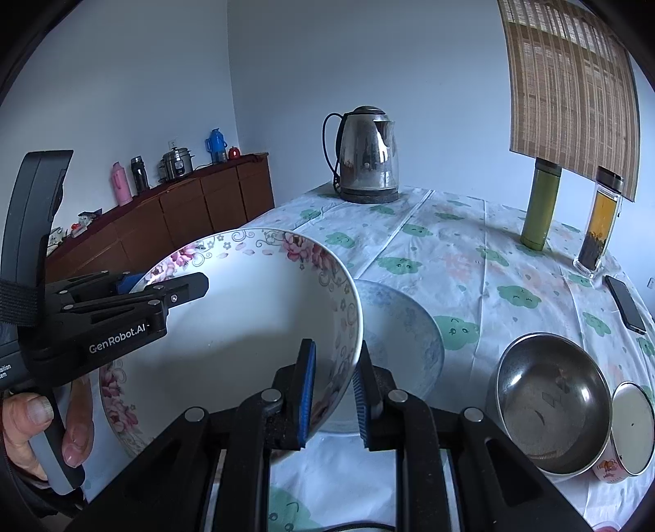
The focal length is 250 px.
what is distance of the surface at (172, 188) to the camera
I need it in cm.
Around 153.4 centimetres
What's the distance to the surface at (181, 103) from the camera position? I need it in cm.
Around 158.7 centimetres
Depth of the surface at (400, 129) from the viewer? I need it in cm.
Around 152.2 centimetres
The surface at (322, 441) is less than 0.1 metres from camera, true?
No
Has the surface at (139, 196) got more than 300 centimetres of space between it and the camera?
No
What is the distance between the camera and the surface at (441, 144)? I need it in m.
Around 1.432 metres
